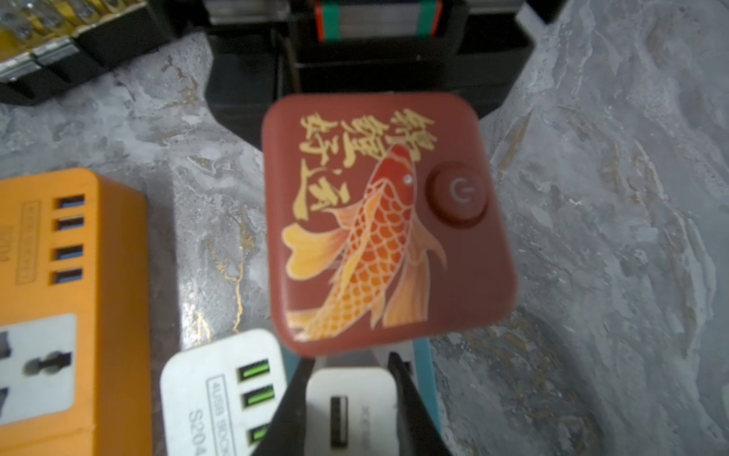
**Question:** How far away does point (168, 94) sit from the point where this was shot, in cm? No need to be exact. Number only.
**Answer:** 15

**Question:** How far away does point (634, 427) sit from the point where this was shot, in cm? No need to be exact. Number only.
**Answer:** 14

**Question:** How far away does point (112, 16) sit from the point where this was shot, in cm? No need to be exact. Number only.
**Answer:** 14

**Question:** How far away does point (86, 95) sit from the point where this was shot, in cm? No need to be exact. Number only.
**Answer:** 15

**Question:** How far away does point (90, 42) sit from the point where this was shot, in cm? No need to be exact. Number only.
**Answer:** 15

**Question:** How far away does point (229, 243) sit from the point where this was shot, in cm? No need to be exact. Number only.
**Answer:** 14

